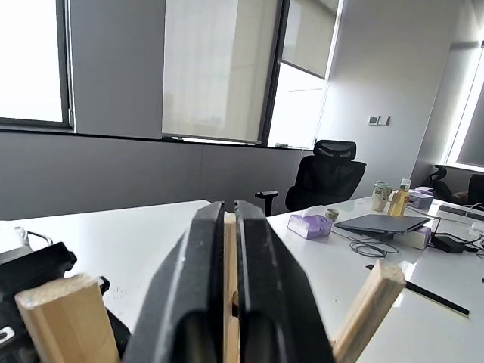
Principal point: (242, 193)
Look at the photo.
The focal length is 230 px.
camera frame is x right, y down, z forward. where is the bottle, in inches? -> (31.2, 0.5, 43.1)
